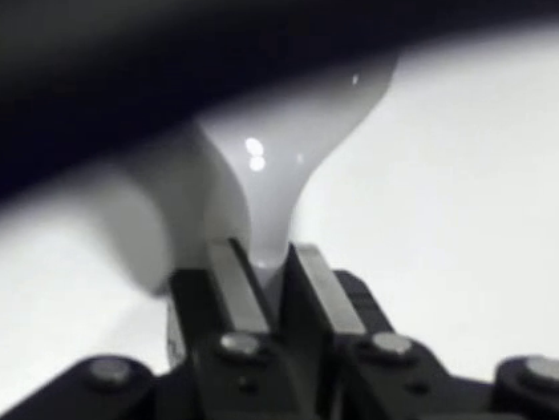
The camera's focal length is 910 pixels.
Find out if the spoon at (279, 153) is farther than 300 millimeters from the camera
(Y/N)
N
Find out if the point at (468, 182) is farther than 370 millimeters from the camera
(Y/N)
N
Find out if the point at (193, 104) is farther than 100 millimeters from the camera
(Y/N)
Y
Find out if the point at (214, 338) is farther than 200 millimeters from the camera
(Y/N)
N
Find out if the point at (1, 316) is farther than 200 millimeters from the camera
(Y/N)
N
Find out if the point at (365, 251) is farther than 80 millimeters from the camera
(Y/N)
Y
